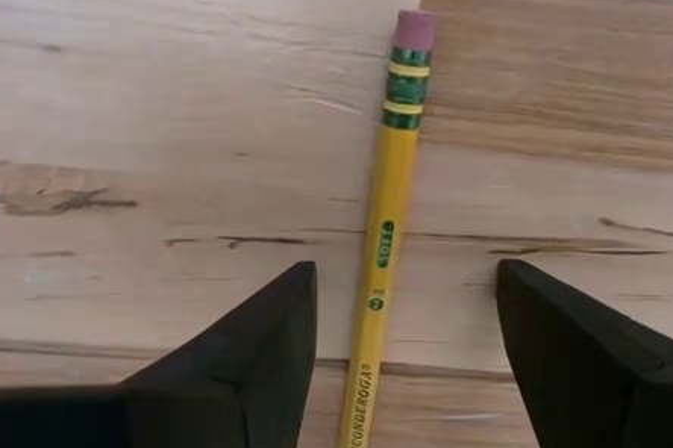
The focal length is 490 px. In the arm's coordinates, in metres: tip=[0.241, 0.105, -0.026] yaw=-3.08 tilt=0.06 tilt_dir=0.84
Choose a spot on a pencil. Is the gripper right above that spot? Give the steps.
Pencil: at (387, 224)
Where the gripper would land: (408, 276)
Offset right in the image ~ -0.006 m
Offset up in the image ~ 0.019 m
Image right, in the arm's axes = (cos(yaw), sin(yaw)) = (cos(-3.08), sin(-3.08)) = (-0.998, -0.062)
Image up, in the arm's axes = (-sin(yaw), cos(yaw)) = (0.062, -0.998)
Move = offset right * image right + offset up * image up = -0.006 * (-0.998, -0.062) + 0.019 * (0.062, -0.998) = (0.007, -0.019) m
Goal = tip + move = (0.241, 0.105) + (0.007, -0.019) = (0.248, 0.086) m
Distance to move = sqrt(0.007**2 + (-0.019)**2) = 0.02025 m
Lined up (within 0.02 m)? 0.02025 >= 0.02, so no
